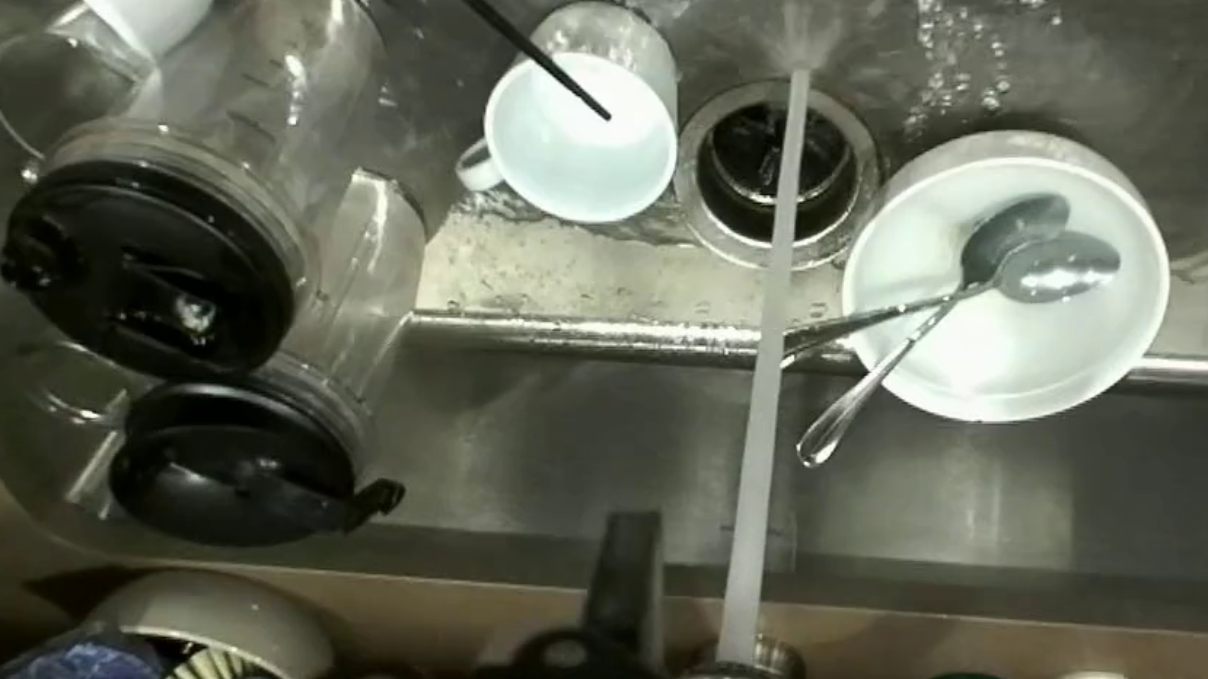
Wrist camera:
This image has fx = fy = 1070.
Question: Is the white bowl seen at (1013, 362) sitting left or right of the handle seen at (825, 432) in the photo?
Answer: right

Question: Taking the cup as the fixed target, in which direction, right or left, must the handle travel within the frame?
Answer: left

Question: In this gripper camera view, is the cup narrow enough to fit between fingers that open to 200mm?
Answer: yes

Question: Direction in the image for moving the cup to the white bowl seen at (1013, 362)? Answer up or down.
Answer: down

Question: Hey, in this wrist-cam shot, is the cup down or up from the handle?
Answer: up

